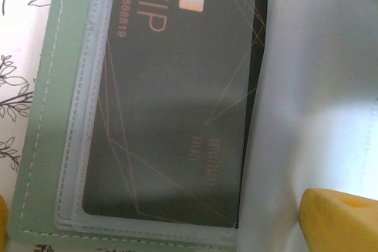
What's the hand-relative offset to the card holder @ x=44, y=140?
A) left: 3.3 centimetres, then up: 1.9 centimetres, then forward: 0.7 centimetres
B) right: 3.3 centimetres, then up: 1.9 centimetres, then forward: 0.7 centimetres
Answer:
A
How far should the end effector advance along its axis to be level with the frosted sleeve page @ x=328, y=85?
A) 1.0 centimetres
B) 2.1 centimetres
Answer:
B
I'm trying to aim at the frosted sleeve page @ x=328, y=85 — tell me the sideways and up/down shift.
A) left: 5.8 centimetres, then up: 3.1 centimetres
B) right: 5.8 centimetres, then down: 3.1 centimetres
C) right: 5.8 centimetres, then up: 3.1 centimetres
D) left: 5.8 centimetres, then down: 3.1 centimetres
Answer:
C
